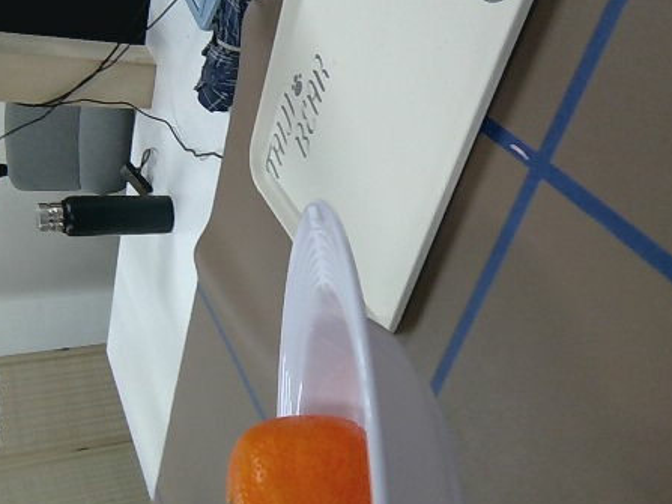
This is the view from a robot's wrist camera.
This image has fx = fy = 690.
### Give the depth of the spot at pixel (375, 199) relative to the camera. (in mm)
Roughly 506 mm.

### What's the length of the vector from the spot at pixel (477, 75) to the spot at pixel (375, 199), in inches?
Somewhere around 5.1 in.

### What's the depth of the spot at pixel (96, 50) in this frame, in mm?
It's roughly 1286 mm from the lens.

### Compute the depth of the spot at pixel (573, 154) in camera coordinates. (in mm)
I'd estimate 356 mm.

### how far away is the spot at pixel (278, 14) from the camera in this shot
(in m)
Roughly 0.617 m.

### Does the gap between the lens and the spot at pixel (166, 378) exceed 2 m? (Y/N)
N

